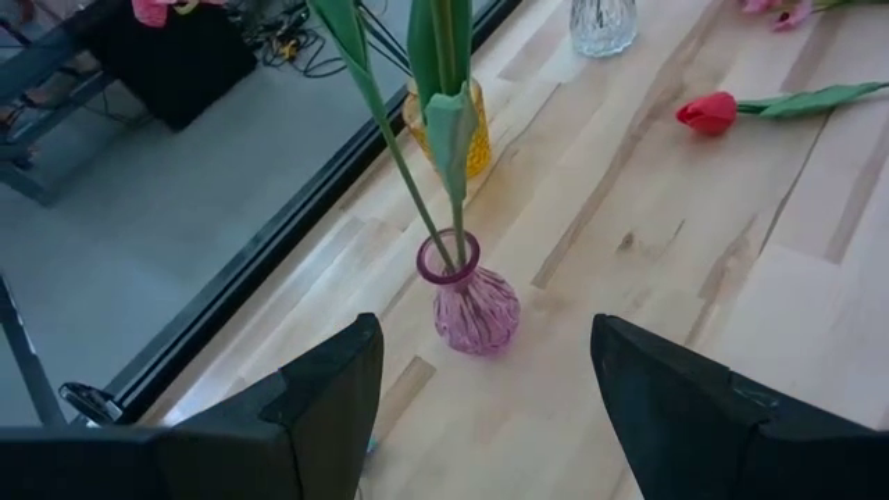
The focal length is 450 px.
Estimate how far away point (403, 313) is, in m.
0.375
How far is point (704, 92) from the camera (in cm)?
41.0
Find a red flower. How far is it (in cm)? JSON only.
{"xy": [709, 113], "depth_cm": 36.3}
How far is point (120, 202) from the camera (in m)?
2.162
